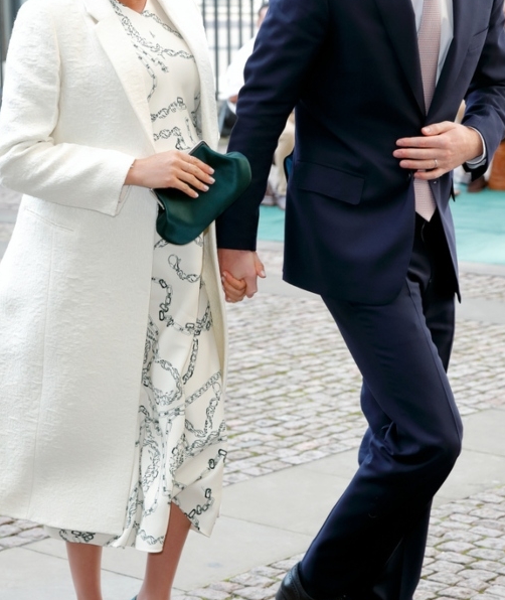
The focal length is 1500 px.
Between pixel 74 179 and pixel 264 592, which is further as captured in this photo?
pixel 264 592

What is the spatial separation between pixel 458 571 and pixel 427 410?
123 cm

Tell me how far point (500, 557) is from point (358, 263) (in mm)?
1489

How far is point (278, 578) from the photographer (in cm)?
421

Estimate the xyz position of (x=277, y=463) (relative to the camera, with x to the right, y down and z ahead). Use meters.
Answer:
(0.09, 0.58, 5.35)

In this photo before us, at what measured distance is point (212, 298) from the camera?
3.41 meters

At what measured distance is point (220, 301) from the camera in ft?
11.2

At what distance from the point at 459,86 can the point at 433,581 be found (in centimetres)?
153

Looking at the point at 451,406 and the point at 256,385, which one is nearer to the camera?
the point at 451,406

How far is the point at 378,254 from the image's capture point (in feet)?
10.5

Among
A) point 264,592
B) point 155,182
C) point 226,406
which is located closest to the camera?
point 155,182

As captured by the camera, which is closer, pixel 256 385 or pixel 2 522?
pixel 2 522

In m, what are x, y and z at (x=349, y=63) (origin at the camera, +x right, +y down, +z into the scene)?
(0.21, -0.50, 3.19)

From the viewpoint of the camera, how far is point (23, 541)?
459 centimetres

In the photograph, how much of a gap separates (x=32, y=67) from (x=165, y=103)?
307 mm

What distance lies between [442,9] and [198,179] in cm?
67

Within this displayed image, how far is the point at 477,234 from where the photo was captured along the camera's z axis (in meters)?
10.7

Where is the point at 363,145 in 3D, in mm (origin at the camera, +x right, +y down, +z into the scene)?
(239, -332, 3224)

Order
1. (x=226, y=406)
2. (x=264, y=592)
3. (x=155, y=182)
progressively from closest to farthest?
1. (x=155, y=182)
2. (x=264, y=592)
3. (x=226, y=406)

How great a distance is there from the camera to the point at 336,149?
326 centimetres

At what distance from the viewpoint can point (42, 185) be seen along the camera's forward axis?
10.4 feet

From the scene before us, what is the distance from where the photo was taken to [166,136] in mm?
3293

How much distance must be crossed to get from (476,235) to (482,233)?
0.32ft
